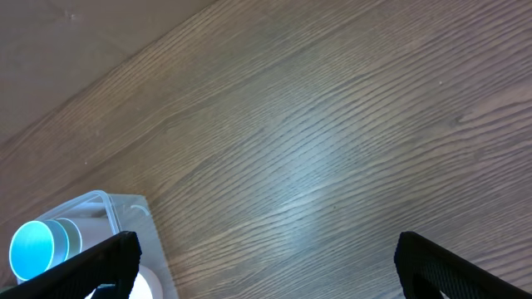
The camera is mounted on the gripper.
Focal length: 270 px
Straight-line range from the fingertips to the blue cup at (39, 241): 418 mm.
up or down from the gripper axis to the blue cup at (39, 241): Down.
